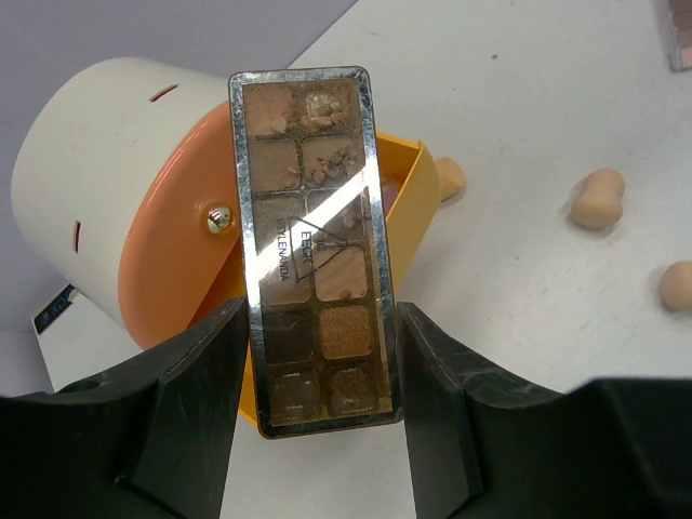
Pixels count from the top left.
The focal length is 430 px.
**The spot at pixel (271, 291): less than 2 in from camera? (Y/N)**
N

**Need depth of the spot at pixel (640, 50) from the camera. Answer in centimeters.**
41.9 cm

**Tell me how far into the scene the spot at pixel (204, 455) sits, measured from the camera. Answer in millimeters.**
101 mm

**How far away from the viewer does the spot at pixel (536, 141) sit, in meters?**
0.432 m

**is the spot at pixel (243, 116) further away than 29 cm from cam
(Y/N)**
N

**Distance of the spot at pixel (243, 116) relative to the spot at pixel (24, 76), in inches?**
16.4 in

